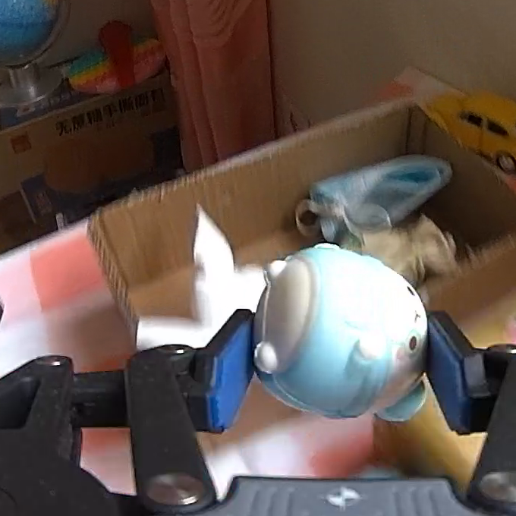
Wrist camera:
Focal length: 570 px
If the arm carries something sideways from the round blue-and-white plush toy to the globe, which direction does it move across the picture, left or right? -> Left
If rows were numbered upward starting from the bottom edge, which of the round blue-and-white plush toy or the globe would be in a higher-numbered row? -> The globe
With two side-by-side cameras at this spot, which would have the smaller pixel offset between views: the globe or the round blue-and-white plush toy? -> The globe
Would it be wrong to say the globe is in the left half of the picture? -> No
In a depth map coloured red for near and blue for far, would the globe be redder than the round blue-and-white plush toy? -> No
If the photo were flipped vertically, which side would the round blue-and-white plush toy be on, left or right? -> Right
